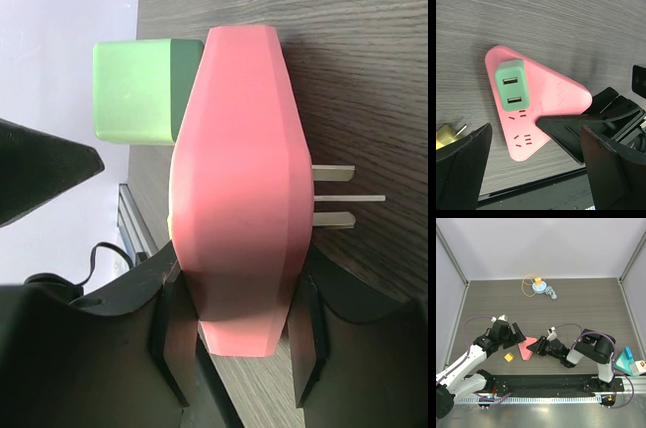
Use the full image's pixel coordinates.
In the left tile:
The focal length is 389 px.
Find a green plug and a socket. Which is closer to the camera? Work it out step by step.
Green plug: at (136, 89), depth ≈ 15.6 cm
Socket: at (240, 201), depth ≈ 8.4 cm
Compare the depths: 8.4 < 15.6
Answer: socket
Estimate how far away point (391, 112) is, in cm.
12.6
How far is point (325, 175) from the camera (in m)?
0.129
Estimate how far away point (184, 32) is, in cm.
32.6
